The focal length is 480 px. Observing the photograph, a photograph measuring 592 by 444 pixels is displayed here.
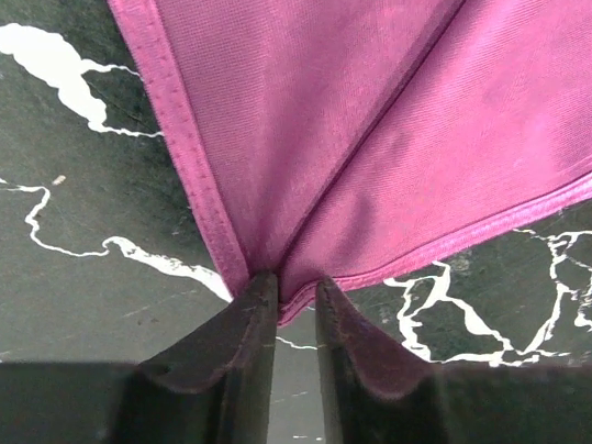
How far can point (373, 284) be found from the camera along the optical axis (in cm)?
16.1

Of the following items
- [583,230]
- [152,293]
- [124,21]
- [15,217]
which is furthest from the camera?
[583,230]

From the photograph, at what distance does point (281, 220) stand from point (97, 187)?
0.050 metres

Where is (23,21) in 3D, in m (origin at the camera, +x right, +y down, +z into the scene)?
(-0.056, -0.041, 0.097)

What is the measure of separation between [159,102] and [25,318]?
0.078 m

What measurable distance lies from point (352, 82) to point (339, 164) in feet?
0.074

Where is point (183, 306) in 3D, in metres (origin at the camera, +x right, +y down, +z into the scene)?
(-0.035, 0.027, 0.150)

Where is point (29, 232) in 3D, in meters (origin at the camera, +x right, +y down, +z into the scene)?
(-0.069, 0.003, 0.123)

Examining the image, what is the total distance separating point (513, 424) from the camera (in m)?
0.031

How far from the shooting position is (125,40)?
101 millimetres

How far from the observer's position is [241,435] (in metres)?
0.064

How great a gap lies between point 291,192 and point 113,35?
5.9 centimetres

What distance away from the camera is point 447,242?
15.8 centimetres

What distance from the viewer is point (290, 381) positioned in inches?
7.31

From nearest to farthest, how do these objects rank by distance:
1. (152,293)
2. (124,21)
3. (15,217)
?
(124,21), (15,217), (152,293)

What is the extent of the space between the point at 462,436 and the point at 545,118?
13.4cm

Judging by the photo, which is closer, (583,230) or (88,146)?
(88,146)

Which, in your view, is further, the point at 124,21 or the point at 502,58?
the point at 502,58

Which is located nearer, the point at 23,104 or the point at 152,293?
the point at 23,104

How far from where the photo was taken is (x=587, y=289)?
20.4 centimetres

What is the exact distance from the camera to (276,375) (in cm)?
18.1

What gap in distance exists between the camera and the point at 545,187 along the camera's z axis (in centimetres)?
15.5

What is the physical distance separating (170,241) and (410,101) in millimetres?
76
